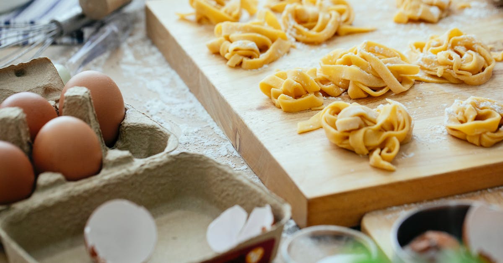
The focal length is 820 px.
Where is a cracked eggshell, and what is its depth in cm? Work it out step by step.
Pixel: (226, 229)
Opposite edges: (212, 248), (241, 207)
Size in the image = sqrt((241 - 212)^2 + (248 - 207)^2) = 50 px
True size ≈ 3.4 cm
Depth = focal length * true size / size in the image = 820 * 3.4 / 50 = 55.8 cm
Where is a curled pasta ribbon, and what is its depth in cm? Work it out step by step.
Pixel: (365, 129)
Opposite edges: (299, 123), (410, 137)
Size in the image = sqrt((410 - 299)^2 + (137 - 123)^2) = 112 px
True size ≈ 8.7 cm
Depth = focal length * true size / size in the image = 820 * 8.7 / 112 = 63.7 cm
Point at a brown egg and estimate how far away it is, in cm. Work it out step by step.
Pixel: (100, 102)
Opposite edges: (82, 71), (117, 135)
Size in the image = sqrt((117 - 82)^2 + (135 - 71)^2) = 73 px
True size ≈ 5.6 cm
Depth = focal length * true size / size in the image = 820 * 5.6 / 73 = 62.9 cm
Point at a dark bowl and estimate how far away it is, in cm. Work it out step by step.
Pixel: (425, 223)
Opposite edges: (392, 244), (473, 203)
Size in the image = sqrt((473 - 392)^2 + (244 - 203)^2) = 91 px
True size ≈ 5.7 cm
Depth = focal length * true size / size in the image = 820 * 5.7 / 91 = 51.4 cm
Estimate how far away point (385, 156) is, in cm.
61.4
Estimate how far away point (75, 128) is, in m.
0.56
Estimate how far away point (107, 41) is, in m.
0.93
